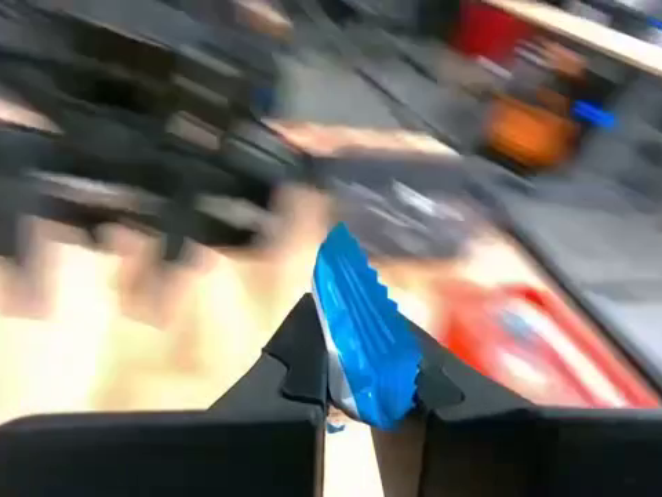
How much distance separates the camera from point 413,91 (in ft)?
12.455

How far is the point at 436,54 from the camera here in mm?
4528

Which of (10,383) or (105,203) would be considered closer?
(105,203)

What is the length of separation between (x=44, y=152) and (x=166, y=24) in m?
0.077

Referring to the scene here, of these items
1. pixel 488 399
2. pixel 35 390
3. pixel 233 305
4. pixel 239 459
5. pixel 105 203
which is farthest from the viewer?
pixel 233 305

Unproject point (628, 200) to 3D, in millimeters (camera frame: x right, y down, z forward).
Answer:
(1965, -315, 3034)

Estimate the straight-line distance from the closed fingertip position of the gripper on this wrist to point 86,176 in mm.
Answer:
150

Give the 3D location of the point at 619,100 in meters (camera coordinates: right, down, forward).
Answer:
(1.769, -0.909, 2.799)

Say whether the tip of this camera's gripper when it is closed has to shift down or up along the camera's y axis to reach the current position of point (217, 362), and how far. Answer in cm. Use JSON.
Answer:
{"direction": "down", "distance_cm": 7.3}

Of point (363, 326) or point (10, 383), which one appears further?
point (10, 383)

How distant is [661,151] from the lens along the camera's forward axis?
3.059m

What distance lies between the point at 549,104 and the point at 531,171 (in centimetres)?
44.5

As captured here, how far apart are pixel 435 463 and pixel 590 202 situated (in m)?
3.295

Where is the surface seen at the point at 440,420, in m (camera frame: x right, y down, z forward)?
(0.014, 0.022, 0.059)

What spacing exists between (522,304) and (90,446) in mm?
410

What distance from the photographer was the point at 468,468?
52 mm

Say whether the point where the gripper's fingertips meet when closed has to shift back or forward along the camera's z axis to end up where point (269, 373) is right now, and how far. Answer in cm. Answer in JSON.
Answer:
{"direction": "back", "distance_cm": 4.1}

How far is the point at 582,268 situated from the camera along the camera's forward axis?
87.76 inches

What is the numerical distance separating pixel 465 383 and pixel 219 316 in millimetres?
350

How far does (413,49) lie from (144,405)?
15.774 feet

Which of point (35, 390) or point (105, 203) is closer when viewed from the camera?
point (105, 203)

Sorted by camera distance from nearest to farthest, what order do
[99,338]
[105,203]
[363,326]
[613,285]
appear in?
[363,326], [105,203], [99,338], [613,285]

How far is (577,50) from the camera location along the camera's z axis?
9.268 feet

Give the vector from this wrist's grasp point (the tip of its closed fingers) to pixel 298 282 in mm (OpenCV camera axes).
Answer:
(-39, 16, 342)

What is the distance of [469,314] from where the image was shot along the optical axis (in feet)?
1.256

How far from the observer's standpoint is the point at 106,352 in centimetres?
34.1

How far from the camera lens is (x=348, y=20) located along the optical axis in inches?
170.10
